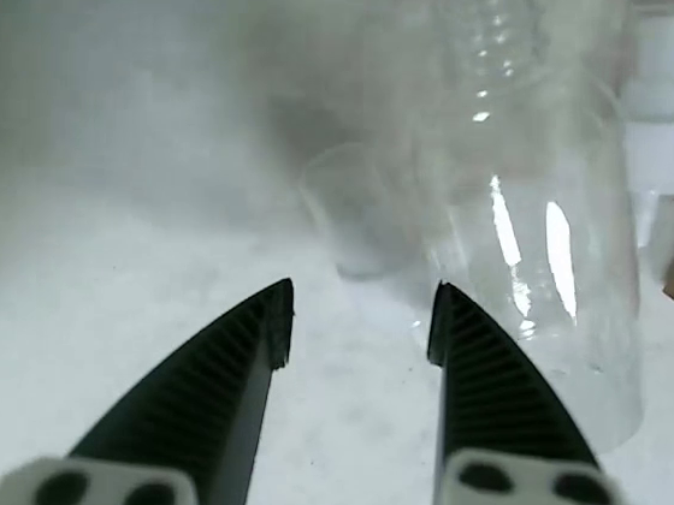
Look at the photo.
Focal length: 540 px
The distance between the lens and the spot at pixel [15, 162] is 0.121 meters.
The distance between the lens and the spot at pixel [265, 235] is 0.144 meters.
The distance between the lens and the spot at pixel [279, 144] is 0.133 meters.
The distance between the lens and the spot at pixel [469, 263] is 0.163 meters.
